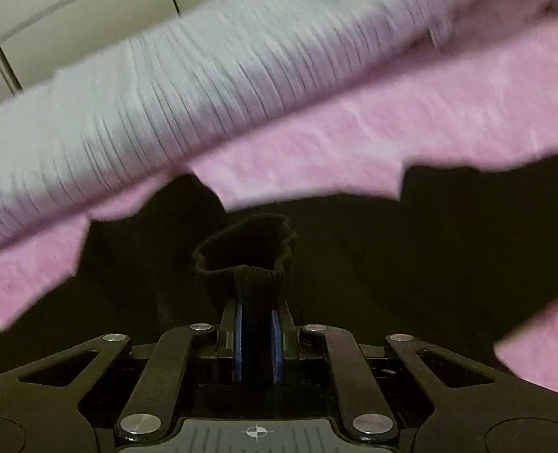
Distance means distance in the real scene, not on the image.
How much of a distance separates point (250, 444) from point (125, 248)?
1.435 ft

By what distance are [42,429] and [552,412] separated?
0.293 ft

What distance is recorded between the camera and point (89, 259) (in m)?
0.460

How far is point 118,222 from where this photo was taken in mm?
486

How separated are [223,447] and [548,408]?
5.9 centimetres

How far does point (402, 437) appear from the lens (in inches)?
2.32

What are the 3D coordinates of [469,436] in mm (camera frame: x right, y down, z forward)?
(32, 35, 53)

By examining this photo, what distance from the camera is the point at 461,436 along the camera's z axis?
0.054 meters

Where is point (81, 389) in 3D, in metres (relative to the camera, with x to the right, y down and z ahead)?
(-0.036, 0.031, 0.063)

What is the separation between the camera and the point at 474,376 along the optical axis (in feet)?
0.234

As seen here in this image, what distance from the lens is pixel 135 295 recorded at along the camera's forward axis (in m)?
0.407

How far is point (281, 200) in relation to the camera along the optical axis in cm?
44.7

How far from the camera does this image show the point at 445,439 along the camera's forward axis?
0.054 meters

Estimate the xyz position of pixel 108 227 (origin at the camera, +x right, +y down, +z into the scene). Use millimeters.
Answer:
(-223, 1, 485)

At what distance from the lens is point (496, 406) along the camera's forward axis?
2.32 inches
